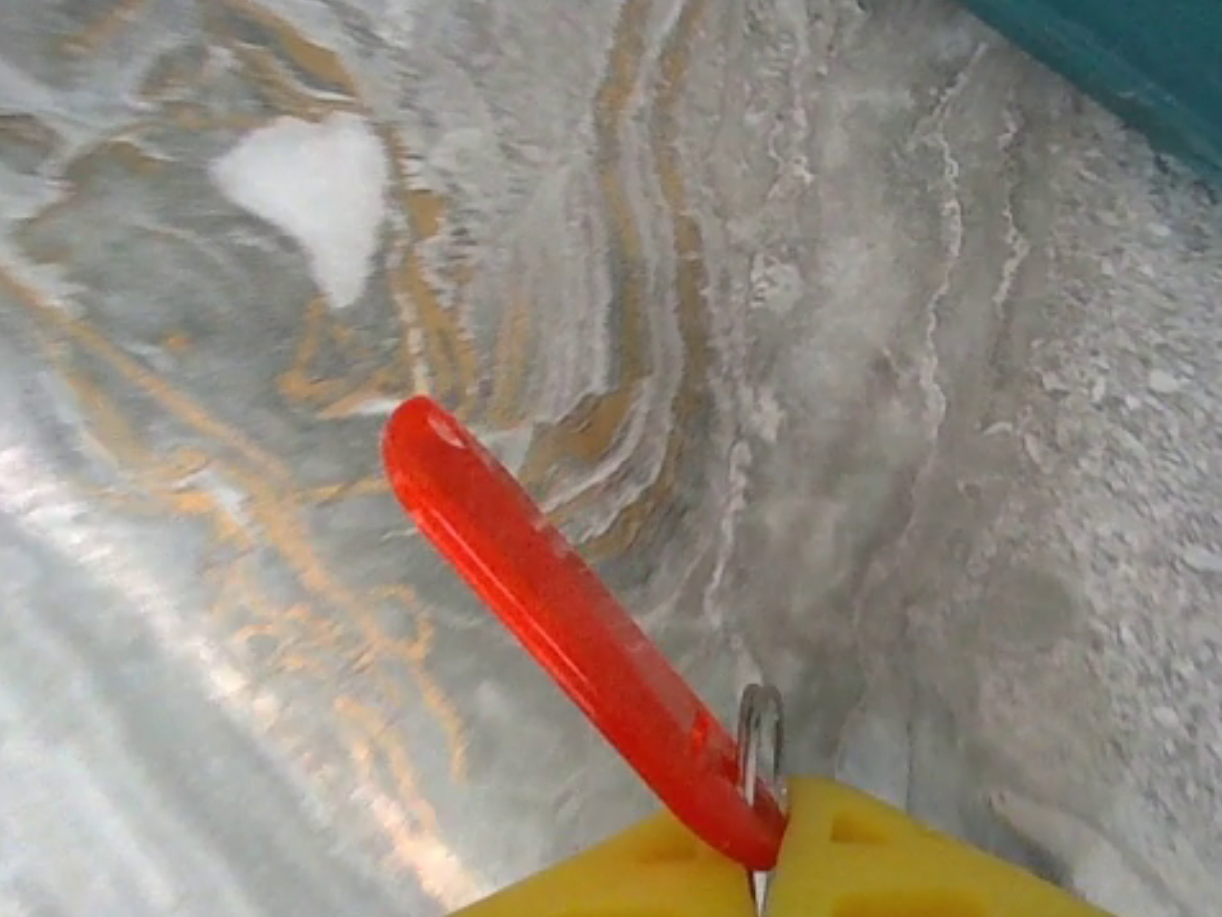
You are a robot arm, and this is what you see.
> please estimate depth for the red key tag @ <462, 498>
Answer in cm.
7.4 cm
